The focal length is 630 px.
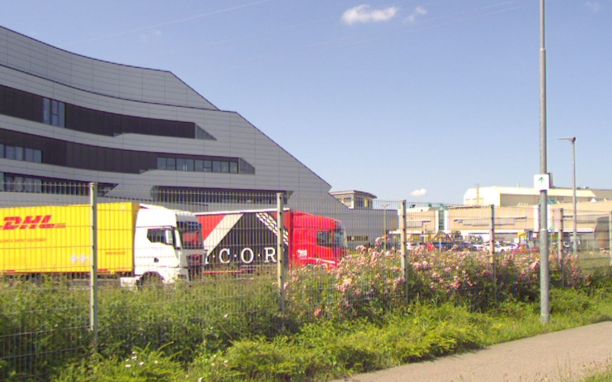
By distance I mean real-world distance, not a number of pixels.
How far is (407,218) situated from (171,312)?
3884mm

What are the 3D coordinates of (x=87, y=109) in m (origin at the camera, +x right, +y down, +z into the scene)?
(-24.91, -8.89, 70.84)

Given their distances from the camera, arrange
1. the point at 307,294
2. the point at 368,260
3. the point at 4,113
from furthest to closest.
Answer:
the point at 4,113
the point at 368,260
the point at 307,294

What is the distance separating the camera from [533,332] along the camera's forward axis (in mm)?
9674

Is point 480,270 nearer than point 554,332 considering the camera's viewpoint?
No

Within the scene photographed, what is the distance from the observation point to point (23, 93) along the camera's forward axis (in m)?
62.3

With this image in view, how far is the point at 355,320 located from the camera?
9042mm

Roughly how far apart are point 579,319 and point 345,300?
4.69 metres

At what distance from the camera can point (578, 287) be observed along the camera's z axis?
42.8 feet

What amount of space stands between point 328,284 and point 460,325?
1.98 meters

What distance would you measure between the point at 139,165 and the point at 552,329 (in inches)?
2763

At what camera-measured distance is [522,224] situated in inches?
475

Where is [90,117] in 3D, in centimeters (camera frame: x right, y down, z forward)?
(-2462, -802, 7127)

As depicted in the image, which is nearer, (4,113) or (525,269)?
(525,269)

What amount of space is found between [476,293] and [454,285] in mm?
623

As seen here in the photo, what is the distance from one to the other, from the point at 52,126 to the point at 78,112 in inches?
180

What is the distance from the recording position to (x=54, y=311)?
21.6 ft

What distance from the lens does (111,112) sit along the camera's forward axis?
73.7 m

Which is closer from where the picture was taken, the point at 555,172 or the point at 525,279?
the point at 555,172

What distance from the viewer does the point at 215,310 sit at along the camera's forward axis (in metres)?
7.30

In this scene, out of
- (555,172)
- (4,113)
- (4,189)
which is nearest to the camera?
(555,172)

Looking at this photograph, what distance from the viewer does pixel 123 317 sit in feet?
22.3

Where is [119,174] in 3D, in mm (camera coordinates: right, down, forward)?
(-22136, -1804, 73782)
